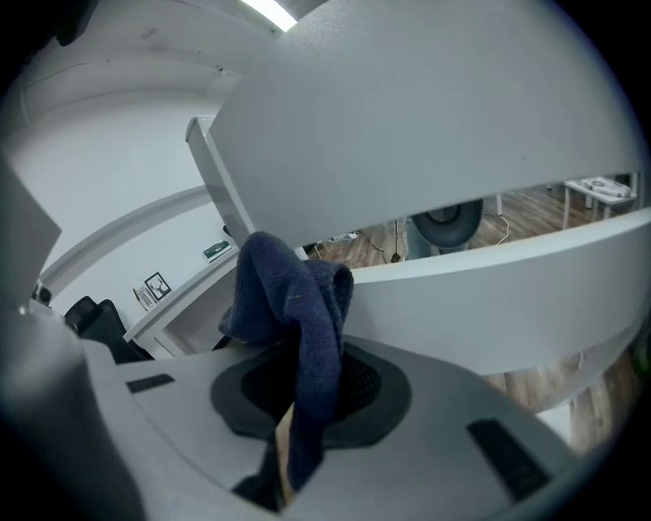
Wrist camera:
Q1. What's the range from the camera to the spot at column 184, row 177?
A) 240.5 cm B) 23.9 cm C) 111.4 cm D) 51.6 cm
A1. C

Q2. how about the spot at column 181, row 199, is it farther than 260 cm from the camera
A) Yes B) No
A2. B

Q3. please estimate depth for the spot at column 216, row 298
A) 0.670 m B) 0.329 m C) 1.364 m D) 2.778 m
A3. C

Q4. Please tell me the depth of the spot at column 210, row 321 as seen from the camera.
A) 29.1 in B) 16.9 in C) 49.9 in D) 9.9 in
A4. C

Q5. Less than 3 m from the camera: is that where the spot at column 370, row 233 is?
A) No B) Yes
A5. B

